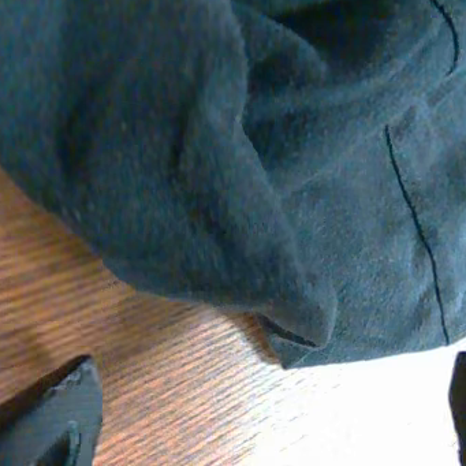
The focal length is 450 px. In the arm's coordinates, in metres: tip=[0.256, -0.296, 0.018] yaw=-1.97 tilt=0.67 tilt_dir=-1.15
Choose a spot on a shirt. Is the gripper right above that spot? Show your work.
Shirt: at (312, 332)
Where the gripper would land: (221, 343)
Error right in the picture ≈ 0.012 m
Error up in the picture ≈ 0.007 m
Picture right, in the arm's axes = (cos(yaw), sin(yaw)) = (cos(-1.97), sin(-1.97)) = (-0.389, -0.921)
Picture up, in the arm's axes = (-sin(yaw), cos(yaw)) = (0.921, -0.389)
Move = error right × picture right + error up × picture up = 0.012 × (-0.389, -0.921) + 0.007 × (0.921, -0.389) = (0.002, -0.014) m
Goal = tip + move = (0.256, -0.296) + (0.002, -0.014) = (0.258, -0.310) m
Length of the move = √(0.002² + (-0.014)²) = 0.014 m
Lined up (within 0.02 m)? 0.014 < 0.02, so yes
